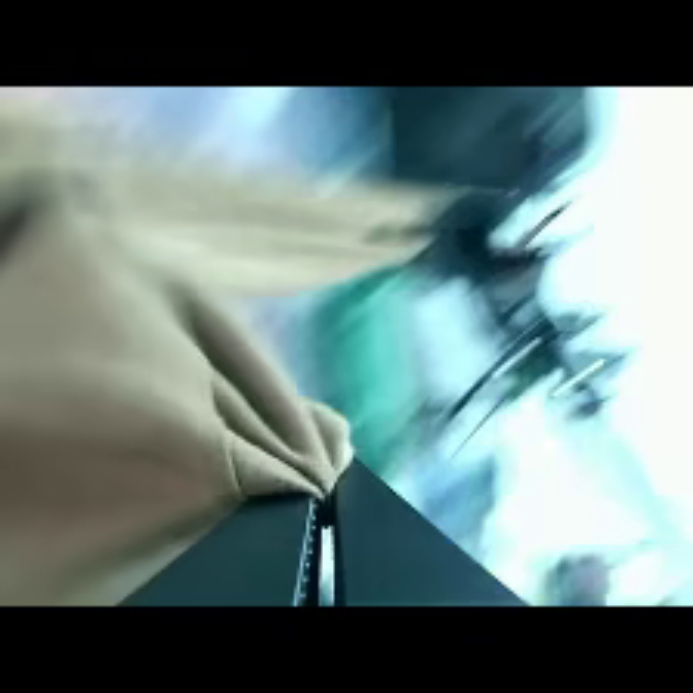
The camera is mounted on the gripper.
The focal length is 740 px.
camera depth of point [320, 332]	94.2 cm
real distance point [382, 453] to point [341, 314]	20.0 cm
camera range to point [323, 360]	93.6 cm
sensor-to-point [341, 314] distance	97.6 cm
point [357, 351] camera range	98.6 cm
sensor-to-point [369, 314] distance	105.5 cm
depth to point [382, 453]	101.4 cm
